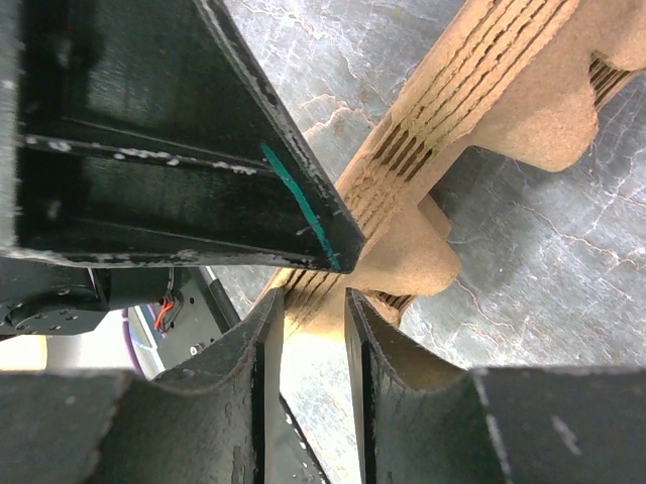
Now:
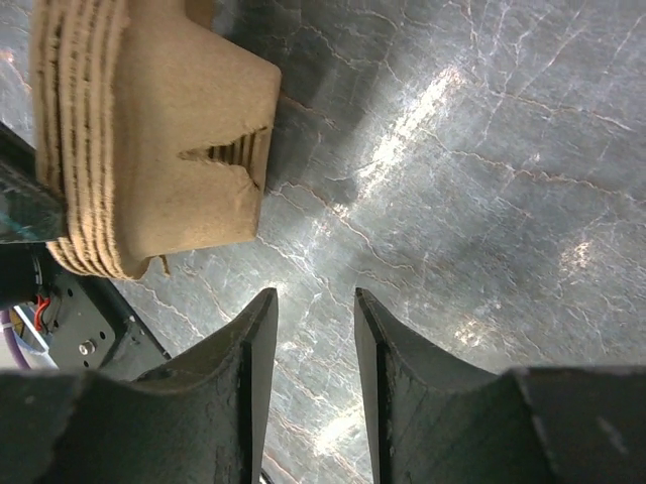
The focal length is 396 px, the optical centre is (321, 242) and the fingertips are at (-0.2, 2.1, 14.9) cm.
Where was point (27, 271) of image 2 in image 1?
[161, 277]
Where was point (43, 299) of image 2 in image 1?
[169, 302]
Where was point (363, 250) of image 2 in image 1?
[469, 305]
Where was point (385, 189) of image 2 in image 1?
[496, 256]
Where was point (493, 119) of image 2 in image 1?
[603, 213]
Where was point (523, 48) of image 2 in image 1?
[637, 162]
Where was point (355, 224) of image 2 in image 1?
[465, 282]
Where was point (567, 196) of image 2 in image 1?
out of view
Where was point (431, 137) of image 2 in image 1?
[545, 220]
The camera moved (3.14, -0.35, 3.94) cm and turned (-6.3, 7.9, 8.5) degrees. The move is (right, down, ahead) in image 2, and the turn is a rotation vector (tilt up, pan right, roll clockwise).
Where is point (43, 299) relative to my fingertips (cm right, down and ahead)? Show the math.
In image 1: (169, 302)
Lens distortion: small
Without the rotation = (169, 302) rotated by (6.3, -7.9, -8.5) degrees = (113, 287)
Shift in x = 113 - 43 = 70 px
Pixels from centre = 113 - 321 = -208 px
Depth = (focal length · move right - pixels from centre · move ahead) / shift = (396 · 3.14 - (-208) · 3.94) / 70 = (1243.44 - (-819.52)) / 70 = 2062.96 / 70 = 29.5 cm
Right of the camera ≈ -21.0 cm
Down from the camera ≈ 4.3 cm
Offset = (right, down, depth) - fingertips = (-21.0, 4.3, 29.5) - (-0.2, 2.1, 14.9) = (-20.8, 2.2, 14.6) cm
Is that point where the fingertips would close? no
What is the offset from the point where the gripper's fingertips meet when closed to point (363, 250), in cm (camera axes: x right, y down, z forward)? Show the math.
In image 1: (469, 305)
Lens distortion: small
Without the rotation = (469, 305) rotated by (6.3, -7.9, -8.5) degrees = (413, 242)
Shift in x = 413 - 363 = 50 px
Pixels from centre = 413 - 321 = 92 px
Depth = (focal length · move right - pixels from centre · move ahead) / shift = (396 · 3.14 - 92 · 3.94) / 50 = (1243.44 - 362.48) / 50 = 880.96 / 50 = 17.6 cm
Right of the camera = (x - centre x) · depth / focal length = (363 - 321) · 17.6 / 396 = 1.9 cm
Down from the camera = (y - centre y) · depth / focal length = (250 - 242) · 17.6 / 396 = 0.4 cm
Offset = (right, down, depth) - fingertips = (1.9, 0.4, 17.6) - (-0.2, 2.1, 14.9) = (2.1, -1.7, 2.7) cm
Is that point where the fingertips would close? no
